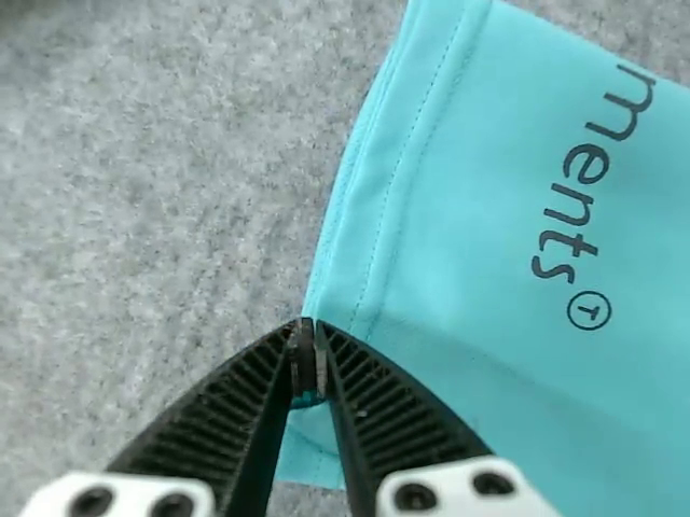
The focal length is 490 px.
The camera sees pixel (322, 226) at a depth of 0.15 m.
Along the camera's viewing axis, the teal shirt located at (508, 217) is 0.14 m out.
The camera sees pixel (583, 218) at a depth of 0.14 m.
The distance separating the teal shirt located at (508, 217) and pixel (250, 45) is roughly 0.09 m.
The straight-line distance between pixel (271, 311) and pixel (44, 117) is 0.09 m.
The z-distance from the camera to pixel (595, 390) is 0.14 m.
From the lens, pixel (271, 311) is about 0.15 m away.
